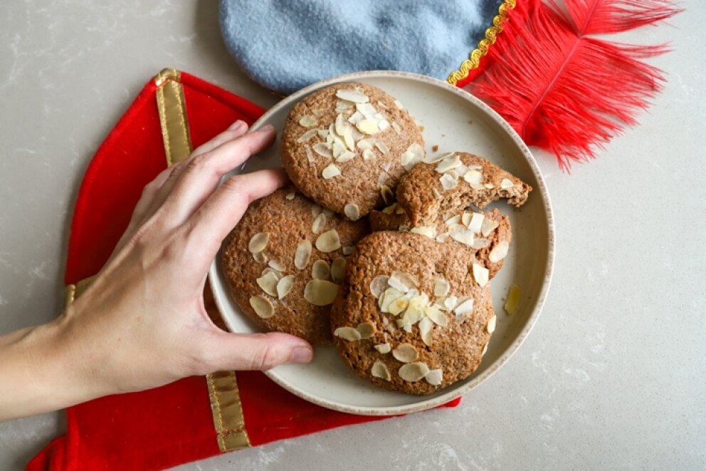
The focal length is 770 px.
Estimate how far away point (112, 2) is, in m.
0.561
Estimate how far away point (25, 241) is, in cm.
54.0
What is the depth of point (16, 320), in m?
0.531
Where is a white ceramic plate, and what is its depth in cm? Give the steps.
Position in the image: (519, 265)
Opposite edges: (351, 410), (488, 108)
Span in pixels = √((488 − 351)² + (410 − 108)²) = 332 px
Real span ≈ 20.3 cm
Depth = focal length × real span / span in pixels = 770 × 20.3 / 332 = 47.1 cm
